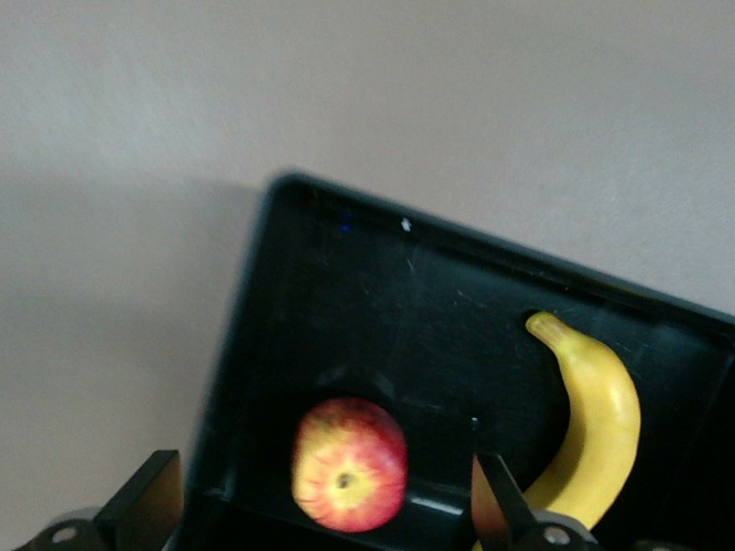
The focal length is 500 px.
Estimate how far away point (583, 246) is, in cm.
31.4
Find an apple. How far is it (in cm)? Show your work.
Pixel: (348, 462)
Edge pixels: (348, 398), (348, 532)
Size in pixels = 532 − 398 = 134 px
True size ≈ 7.5 cm
Depth = focal length × true size ÷ size in pixels = 500 × 7.5 ÷ 134 = 28.0 cm
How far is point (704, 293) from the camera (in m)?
0.318
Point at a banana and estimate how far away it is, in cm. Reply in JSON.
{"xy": [595, 423], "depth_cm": 29.1}
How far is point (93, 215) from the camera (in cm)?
31.5
